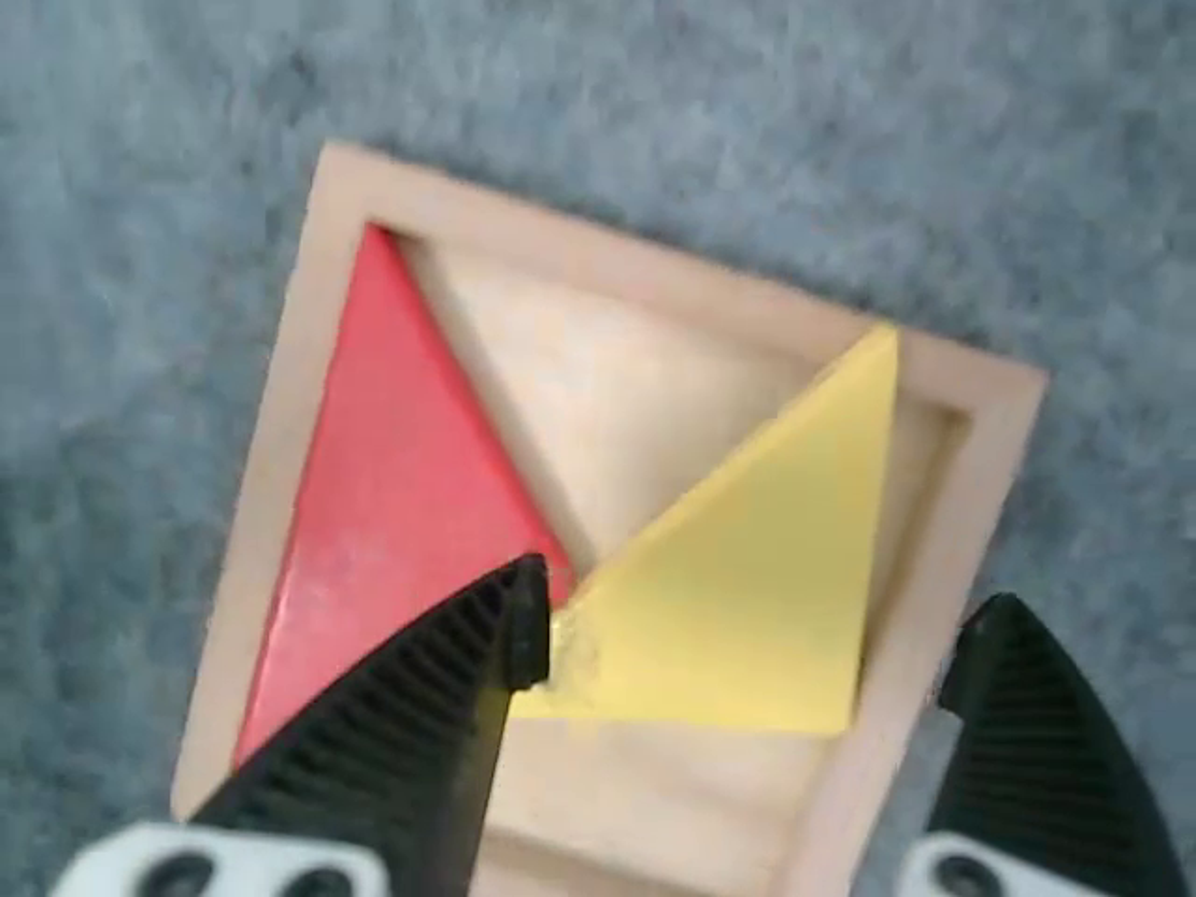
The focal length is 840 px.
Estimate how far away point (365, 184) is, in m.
0.138
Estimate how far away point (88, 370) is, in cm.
14.9
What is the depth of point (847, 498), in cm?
13.3
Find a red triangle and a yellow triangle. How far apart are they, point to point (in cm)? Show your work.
Red triangle: at (385, 516), depth: about 14.9 cm
Yellow triangle: at (768, 563), depth: about 13.6 cm
Difference across the image: about 6.6 cm
Depth difference = 14.9 - 13.6 = 1.3 cm
Distance = sqrt(difference across the image^2 + depth difference^2) = sqrt(6.6^2 + 1.3^2) = 6.7 cm
